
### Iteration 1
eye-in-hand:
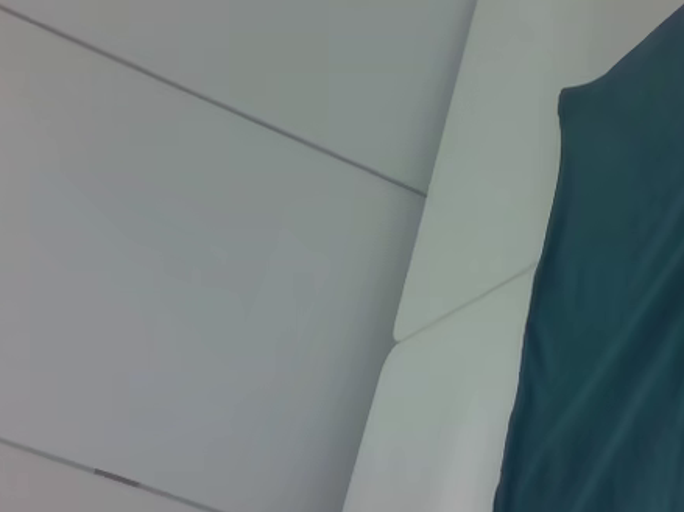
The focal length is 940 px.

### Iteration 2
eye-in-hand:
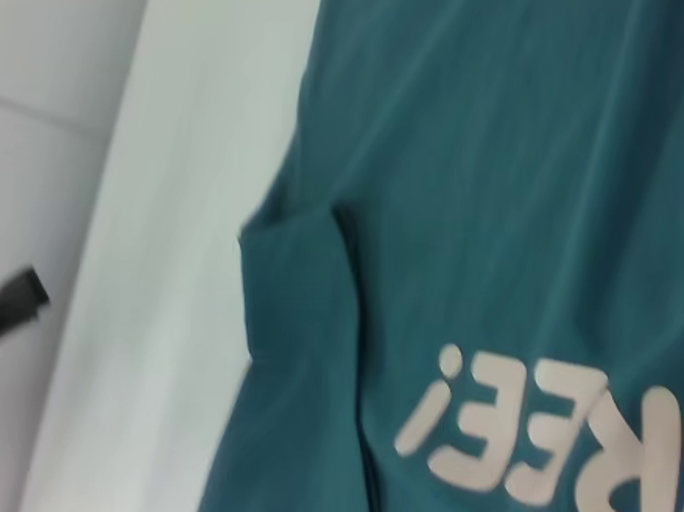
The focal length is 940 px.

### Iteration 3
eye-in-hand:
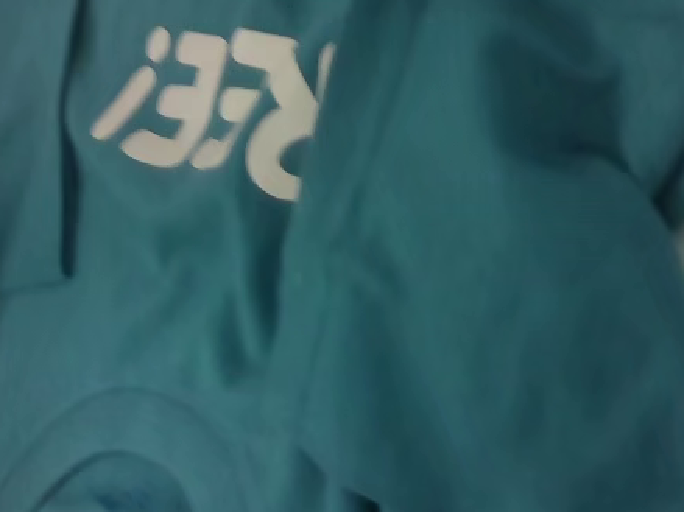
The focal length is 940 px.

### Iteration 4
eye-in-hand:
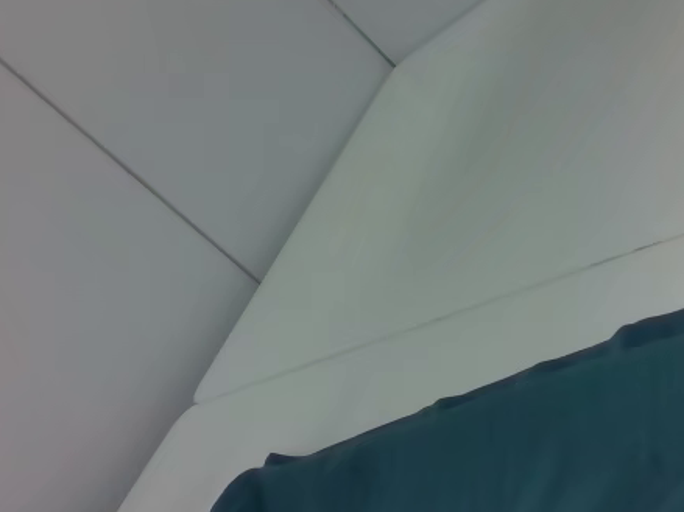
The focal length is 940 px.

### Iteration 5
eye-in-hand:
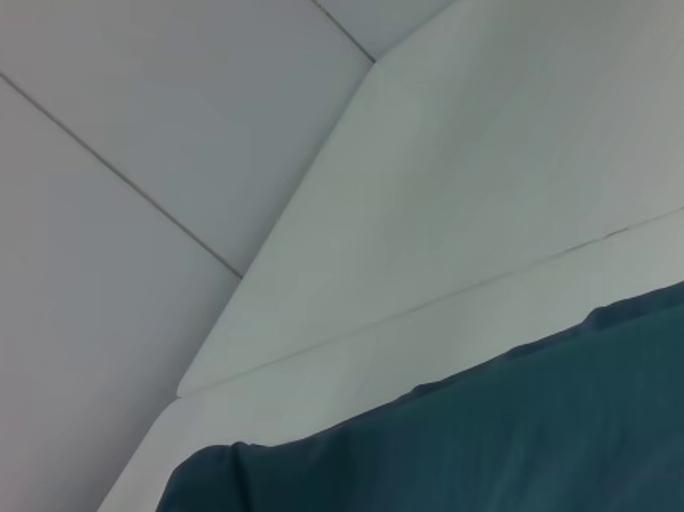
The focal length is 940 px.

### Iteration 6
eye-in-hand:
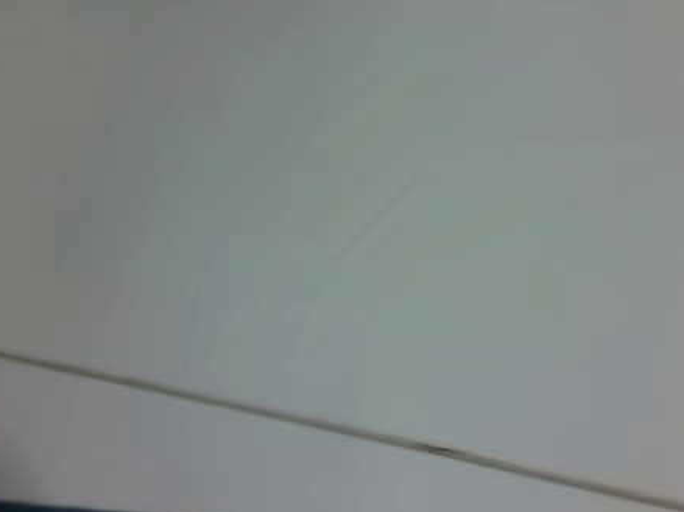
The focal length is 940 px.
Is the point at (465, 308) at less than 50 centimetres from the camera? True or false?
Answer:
true
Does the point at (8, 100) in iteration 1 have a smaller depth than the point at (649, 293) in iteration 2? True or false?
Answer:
false
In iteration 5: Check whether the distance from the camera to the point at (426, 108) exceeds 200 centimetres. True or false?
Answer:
false
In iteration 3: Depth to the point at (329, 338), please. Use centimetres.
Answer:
26.7
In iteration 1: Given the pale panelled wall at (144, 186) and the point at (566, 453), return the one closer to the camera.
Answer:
point at (566, 453)
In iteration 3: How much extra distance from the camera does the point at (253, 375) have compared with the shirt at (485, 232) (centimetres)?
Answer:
7.1
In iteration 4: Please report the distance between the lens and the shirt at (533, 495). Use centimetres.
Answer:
44.4
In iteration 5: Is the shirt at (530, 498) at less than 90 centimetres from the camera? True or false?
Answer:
true
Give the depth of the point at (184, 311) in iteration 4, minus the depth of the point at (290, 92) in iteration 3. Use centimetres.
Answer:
77.0
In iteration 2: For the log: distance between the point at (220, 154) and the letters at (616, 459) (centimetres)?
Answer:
39.1
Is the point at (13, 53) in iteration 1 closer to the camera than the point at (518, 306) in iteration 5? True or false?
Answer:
false
